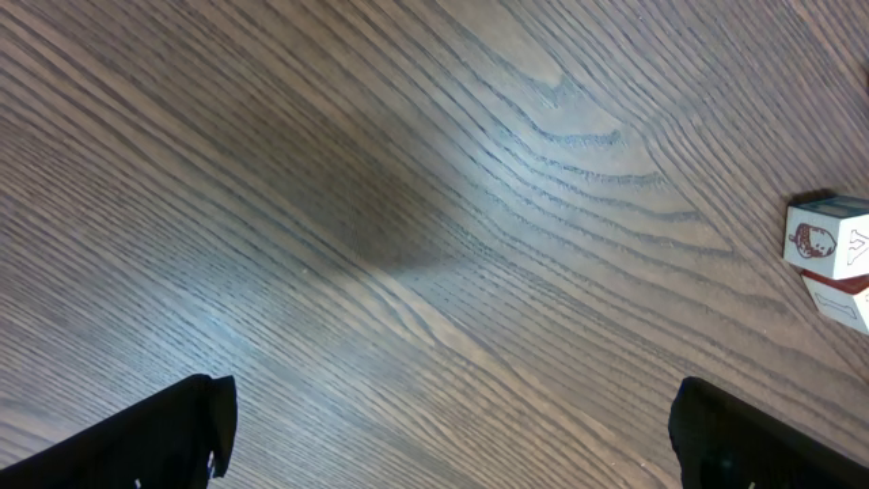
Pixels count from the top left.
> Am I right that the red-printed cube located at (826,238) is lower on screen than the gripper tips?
No.
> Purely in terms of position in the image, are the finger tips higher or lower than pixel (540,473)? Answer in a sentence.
In the image, the finger tips appear higher than pixel (540,473).
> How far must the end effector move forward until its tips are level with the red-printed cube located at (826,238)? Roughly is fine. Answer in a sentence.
Along the tool axis, the red-printed cube located at (826,238) sits beyond the tool tip by 12 centimeters.
